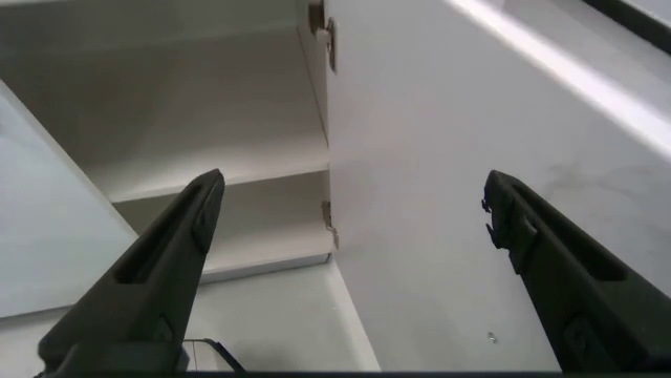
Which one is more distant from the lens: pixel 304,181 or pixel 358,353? I'd go with pixel 304,181.
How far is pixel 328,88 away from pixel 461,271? Looks like 0.298 metres.
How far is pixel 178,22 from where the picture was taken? The camera is 0.800 metres from pixel 178,22.
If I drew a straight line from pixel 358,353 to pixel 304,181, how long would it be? Close to 0.426 metres.
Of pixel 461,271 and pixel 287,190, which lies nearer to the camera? It's pixel 461,271.
